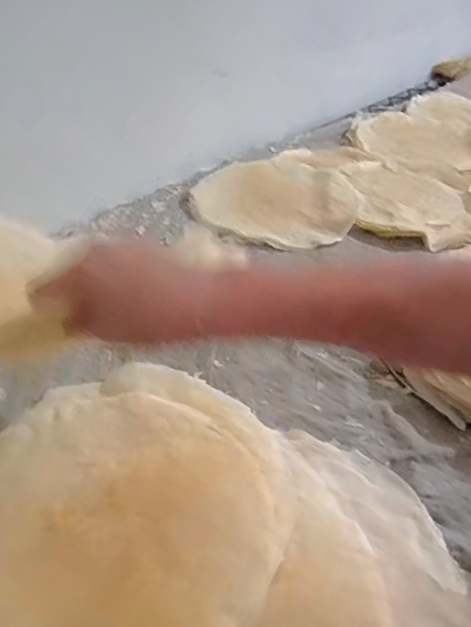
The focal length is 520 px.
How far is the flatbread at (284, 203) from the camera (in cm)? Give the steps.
Edges: (202, 178), (352, 227)
Physical size ≈ 37.2 cm
Size in pixels = √((352 - 202)² + (227 - 178)²) = 158 px
Depth = focal length × physical size / size in pixels = 520 × 37.2 / 158 = 122.4 cm
